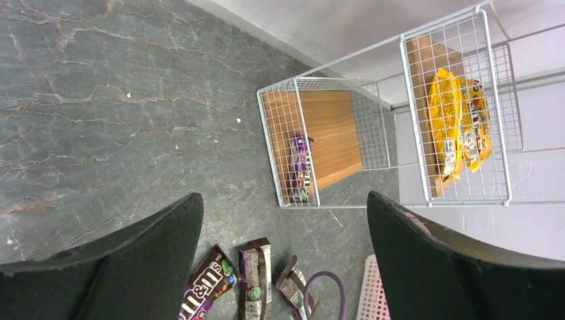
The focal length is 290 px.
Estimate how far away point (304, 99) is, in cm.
55.2
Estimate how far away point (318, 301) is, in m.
0.549
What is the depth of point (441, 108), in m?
0.308
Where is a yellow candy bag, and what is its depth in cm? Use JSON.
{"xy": [444, 101], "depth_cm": 31.7}
